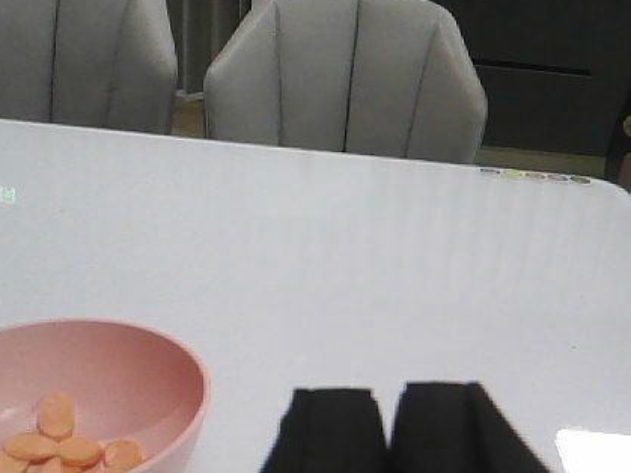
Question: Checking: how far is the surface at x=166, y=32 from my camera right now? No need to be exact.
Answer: That's 1.29 m.

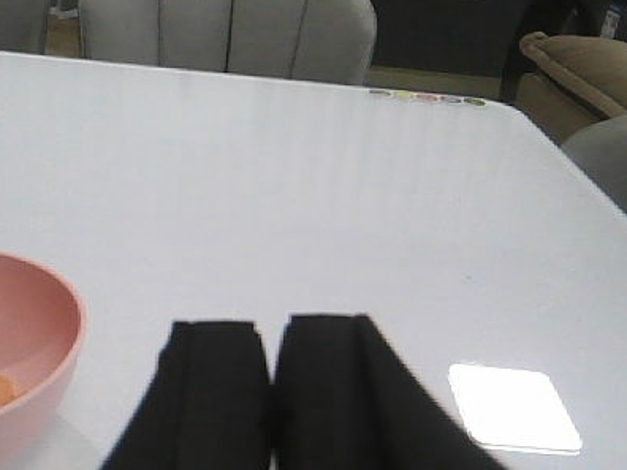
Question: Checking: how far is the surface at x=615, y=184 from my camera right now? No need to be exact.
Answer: That's 0.77 m.

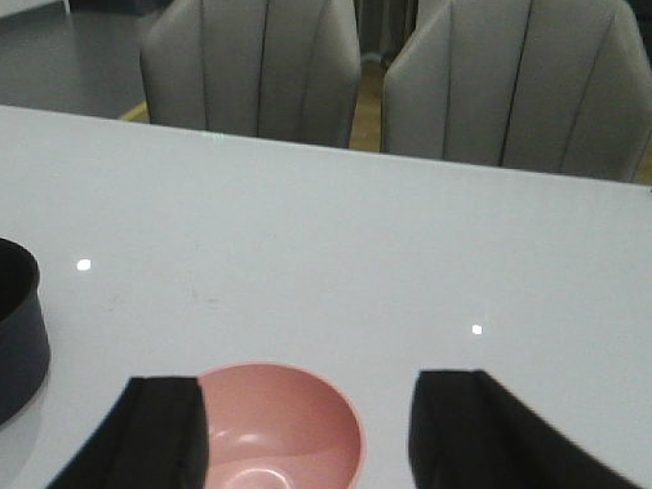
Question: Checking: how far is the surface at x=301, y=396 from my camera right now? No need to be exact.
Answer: That's 0.43 m.

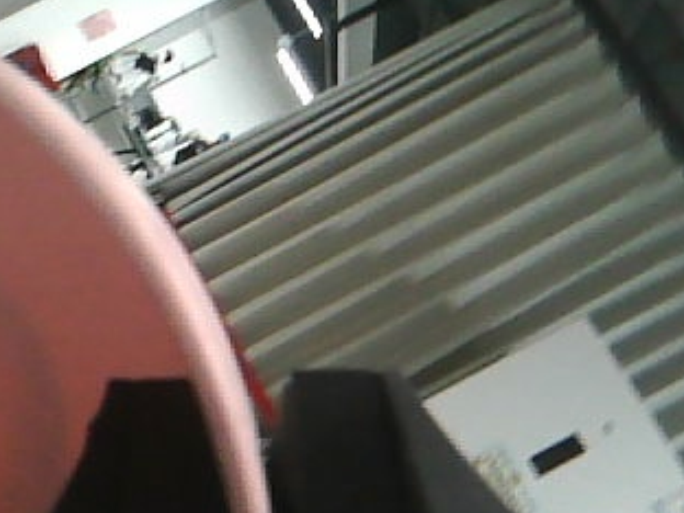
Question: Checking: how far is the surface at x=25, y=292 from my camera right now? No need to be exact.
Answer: That's 0.15 m.

